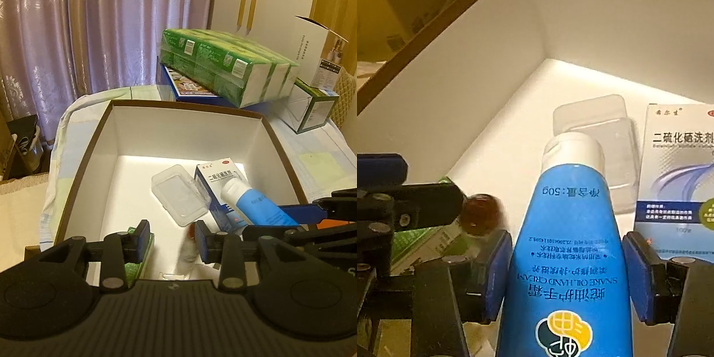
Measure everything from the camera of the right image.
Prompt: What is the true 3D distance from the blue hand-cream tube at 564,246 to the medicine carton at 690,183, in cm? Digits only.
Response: 15.0

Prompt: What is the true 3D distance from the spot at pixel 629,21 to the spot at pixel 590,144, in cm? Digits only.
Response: 18.5

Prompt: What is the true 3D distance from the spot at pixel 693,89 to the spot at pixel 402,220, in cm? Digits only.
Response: 25.3

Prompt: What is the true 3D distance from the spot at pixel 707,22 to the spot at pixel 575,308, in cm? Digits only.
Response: 23.2

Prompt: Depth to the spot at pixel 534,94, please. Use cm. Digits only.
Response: 39.0

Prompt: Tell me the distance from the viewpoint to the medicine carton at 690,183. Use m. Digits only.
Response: 0.253

